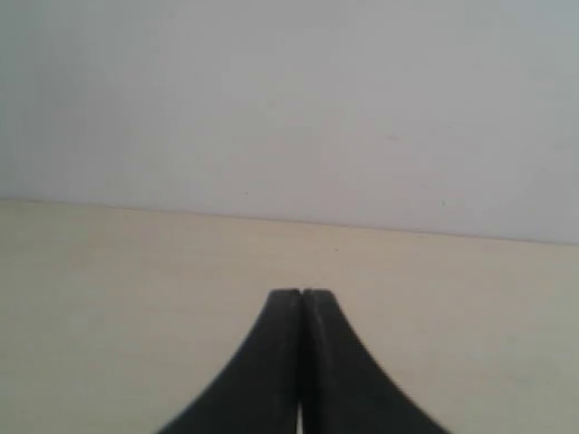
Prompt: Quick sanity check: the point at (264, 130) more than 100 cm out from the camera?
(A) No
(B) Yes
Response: A

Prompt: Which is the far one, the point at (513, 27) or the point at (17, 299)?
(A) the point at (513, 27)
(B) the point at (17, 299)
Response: A

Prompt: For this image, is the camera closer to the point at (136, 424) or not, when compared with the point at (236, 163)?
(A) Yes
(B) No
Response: A

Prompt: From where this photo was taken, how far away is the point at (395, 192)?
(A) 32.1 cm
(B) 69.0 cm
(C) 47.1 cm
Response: B

